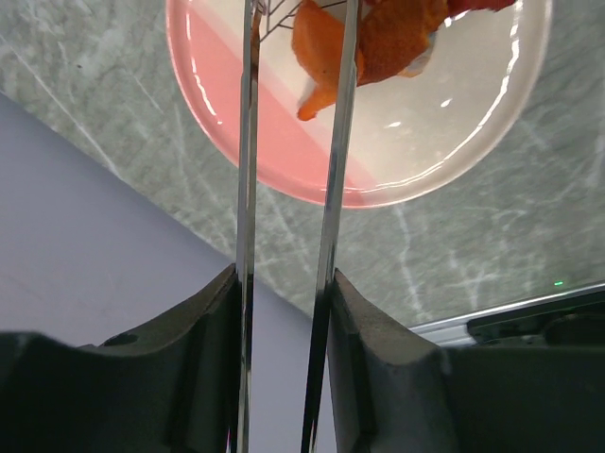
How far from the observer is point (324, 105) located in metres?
0.21

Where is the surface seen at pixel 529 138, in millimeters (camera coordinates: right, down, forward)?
(150, -59, 240)

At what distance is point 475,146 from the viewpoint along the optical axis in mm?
236

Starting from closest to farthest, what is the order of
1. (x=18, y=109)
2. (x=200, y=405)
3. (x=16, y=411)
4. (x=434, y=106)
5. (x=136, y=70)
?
(x=16, y=411), (x=200, y=405), (x=434, y=106), (x=136, y=70), (x=18, y=109)

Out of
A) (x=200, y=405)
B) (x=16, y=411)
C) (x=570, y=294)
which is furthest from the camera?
(x=570, y=294)

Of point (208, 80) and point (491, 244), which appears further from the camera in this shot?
point (491, 244)

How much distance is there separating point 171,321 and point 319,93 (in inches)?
6.07

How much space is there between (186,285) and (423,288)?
0.24 metres

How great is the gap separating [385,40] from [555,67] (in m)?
0.10

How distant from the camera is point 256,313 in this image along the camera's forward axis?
438 mm

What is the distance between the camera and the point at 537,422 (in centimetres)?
3.0

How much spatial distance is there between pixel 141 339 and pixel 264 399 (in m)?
0.38

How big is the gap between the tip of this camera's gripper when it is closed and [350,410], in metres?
0.08

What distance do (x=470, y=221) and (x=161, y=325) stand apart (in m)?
0.28

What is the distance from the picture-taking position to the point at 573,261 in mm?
316

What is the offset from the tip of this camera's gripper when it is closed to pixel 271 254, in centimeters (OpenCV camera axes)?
(-2.4, 0.8, 22.7)

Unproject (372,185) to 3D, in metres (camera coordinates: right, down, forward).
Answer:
(0.054, -0.033, 0.278)

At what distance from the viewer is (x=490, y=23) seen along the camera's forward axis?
189mm

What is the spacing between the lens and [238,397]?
0.12m

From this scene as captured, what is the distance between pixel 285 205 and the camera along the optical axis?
1.053 feet

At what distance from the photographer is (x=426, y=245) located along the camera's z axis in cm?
33.0

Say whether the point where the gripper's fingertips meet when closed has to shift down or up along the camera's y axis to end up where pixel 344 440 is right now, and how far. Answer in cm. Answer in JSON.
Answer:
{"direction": "down", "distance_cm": 3.1}

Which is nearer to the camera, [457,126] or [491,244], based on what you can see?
[457,126]

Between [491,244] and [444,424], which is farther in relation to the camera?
[491,244]

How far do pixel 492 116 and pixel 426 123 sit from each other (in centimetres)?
3.8

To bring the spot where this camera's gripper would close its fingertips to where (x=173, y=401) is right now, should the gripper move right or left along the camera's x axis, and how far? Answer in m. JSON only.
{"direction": "left", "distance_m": 0.016}

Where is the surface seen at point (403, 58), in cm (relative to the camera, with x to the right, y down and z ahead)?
(5.2, -8.6, 18.6)
